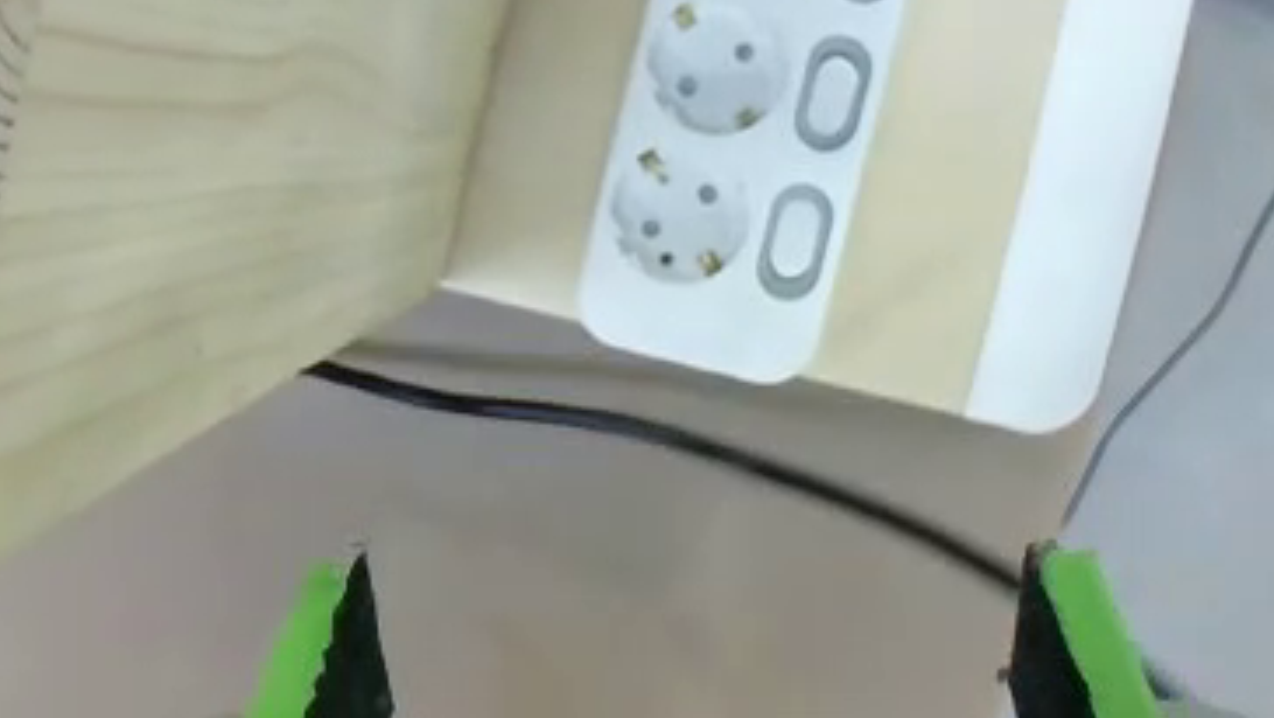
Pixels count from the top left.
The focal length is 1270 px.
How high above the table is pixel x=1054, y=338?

Relative to the table, the height of pixel x=1054, y=338 is 5.0 cm.

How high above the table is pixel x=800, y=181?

Relative to the table, the height of pixel x=800, y=181 is 8.9 cm.

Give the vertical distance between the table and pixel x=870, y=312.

Measured up from the table, pixel x=870, y=312 is at 4.9 cm.

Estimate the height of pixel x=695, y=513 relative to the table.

Measured up from the table, pixel x=695, y=513 is at 0.0 cm.

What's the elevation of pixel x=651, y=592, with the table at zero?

Measured up from the table, pixel x=651, y=592 is at 0.0 cm.

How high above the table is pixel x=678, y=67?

Pixel x=678, y=67 is 8.8 cm above the table.

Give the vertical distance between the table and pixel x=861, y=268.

Relative to the table, the height of pixel x=861, y=268 is 4.9 cm.

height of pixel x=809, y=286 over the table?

Measured up from the table, pixel x=809, y=286 is at 9.0 cm.

